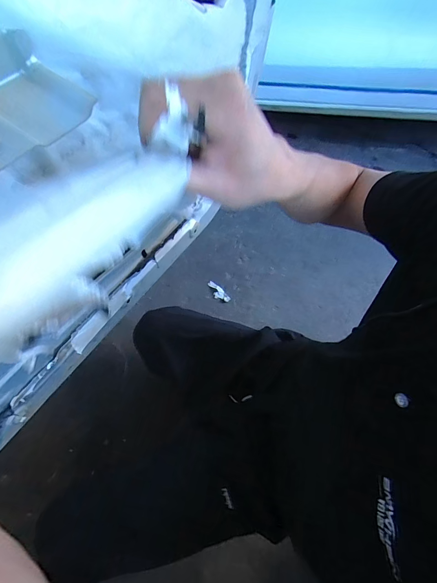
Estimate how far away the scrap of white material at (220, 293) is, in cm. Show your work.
Endpoints: (209, 281), (226, 302)
True span ≈ 10.4 cm
Apparent span = √((226 - 209)² + (302 - 281)²) = 27 px
Focal length ≈ 300 px
Depth = focal length × true span / apparent span = 300 × 10.4 / 27 = 115.6 cm
